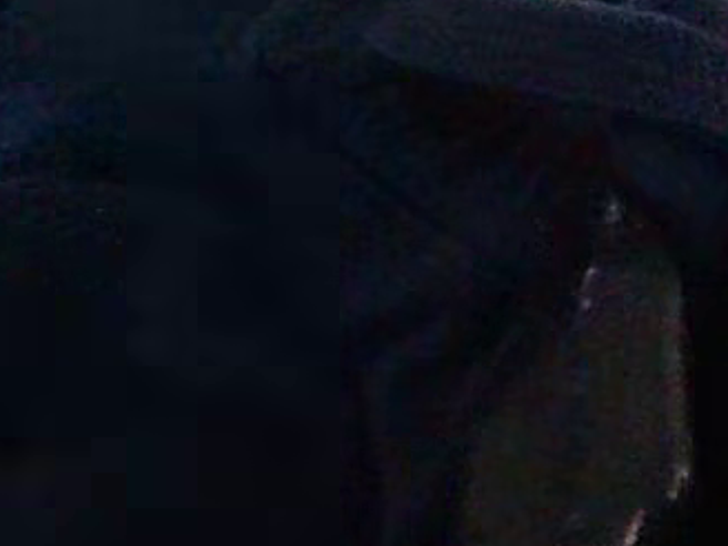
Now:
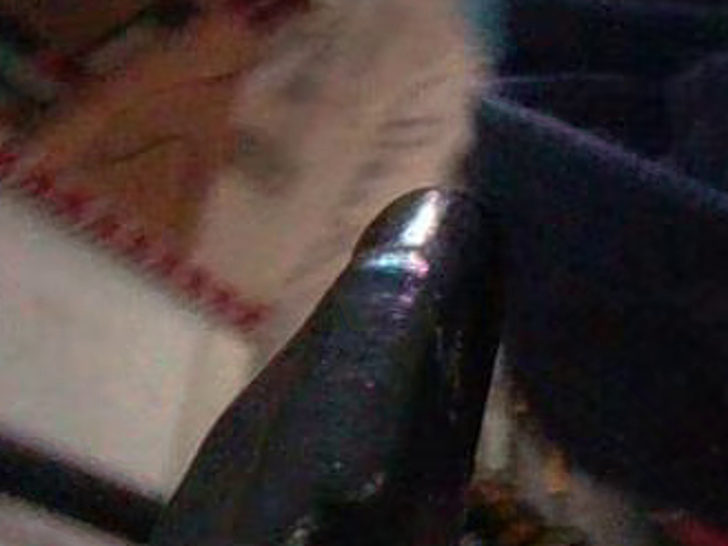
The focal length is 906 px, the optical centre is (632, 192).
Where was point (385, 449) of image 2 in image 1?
on the gripper
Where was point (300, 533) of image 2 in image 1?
on the gripper
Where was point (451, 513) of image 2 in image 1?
on the gripper
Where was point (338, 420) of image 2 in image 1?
on the gripper
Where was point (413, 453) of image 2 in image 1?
on the gripper
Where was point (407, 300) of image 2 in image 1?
on the gripper
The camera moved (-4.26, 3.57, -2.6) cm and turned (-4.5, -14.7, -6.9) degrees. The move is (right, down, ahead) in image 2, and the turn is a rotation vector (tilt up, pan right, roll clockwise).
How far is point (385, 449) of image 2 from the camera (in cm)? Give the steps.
Match in image 1: it moves with the camera, so can't triangulate
Depth ≈ 6.0 cm
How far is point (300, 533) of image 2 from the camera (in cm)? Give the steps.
Match in image 1: it moves with the camera, so can't triangulate
Depth ≈ 5.5 cm
